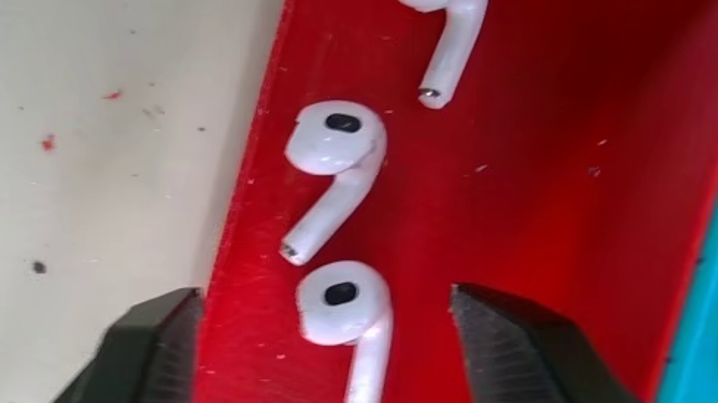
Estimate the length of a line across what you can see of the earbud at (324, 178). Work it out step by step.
Physical size: about 3.8 cm
Opposite edges: (293, 261), (353, 103)
Size in pixels = sqrt((353 - 293)^2 + (261 - 103)^2) = 169 px
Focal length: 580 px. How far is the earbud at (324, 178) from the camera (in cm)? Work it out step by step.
Distance = focal length * physical size / size in pixels = 580 * 3.8 / 169 = 13.0 cm
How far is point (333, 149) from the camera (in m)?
0.128
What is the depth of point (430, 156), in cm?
13.6
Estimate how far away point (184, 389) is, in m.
0.107
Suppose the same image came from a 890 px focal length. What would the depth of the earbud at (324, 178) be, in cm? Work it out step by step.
Distance = focal length * physical size / size in pixels = 890 * 3.8 / 169 = 20.0 cm
